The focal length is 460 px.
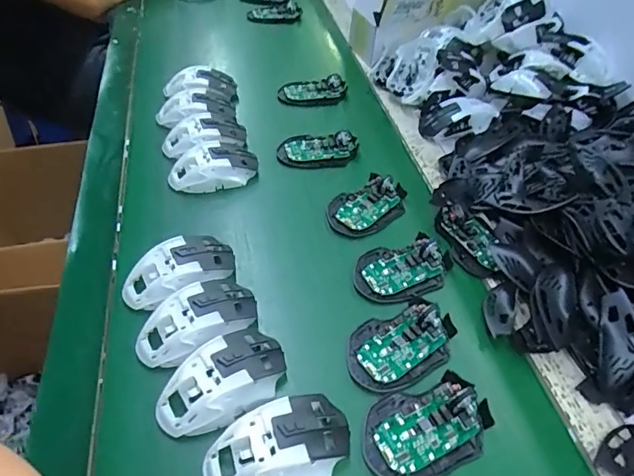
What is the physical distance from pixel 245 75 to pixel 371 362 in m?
0.788

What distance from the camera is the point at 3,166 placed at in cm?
129.7

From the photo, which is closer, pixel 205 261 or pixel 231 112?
pixel 205 261

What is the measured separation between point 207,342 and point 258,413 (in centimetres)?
8.1

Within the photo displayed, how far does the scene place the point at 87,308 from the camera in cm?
48.0

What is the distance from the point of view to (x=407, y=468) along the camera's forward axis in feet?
1.208

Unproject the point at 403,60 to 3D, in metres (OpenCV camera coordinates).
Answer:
(0.146, -0.299, 0.773)

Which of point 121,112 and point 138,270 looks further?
point 121,112

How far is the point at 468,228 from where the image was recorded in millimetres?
555

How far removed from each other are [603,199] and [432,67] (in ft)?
1.275

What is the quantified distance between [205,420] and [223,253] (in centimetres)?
18.0

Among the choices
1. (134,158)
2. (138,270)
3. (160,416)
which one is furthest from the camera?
(134,158)

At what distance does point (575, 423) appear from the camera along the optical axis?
41.0 cm

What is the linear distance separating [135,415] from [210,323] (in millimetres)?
121

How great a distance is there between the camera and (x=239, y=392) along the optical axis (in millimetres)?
382

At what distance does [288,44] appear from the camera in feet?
3.312

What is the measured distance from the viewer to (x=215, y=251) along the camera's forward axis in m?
0.494

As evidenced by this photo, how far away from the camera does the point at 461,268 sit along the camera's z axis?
0.522 metres

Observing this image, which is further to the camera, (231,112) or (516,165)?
(231,112)

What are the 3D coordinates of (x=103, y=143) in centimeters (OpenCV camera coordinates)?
(-30.6, -13.5, 65.7)

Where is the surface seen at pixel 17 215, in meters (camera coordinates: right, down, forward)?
(-0.922, -0.070, 1.412)

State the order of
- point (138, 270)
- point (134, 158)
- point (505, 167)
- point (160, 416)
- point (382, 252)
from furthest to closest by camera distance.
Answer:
point (134, 158)
point (505, 167)
point (382, 252)
point (138, 270)
point (160, 416)

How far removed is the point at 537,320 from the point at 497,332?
39 mm
